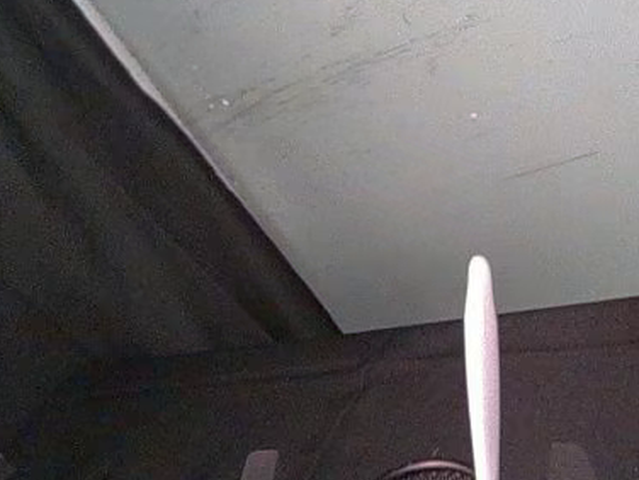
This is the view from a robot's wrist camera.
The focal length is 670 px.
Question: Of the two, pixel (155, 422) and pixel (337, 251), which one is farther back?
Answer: Pixel (337, 251)

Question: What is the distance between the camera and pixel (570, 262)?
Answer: Around 824 mm

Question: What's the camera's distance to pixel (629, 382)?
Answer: Around 377 mm

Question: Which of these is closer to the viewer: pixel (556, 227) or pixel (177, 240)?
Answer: Pixel (556, 227)

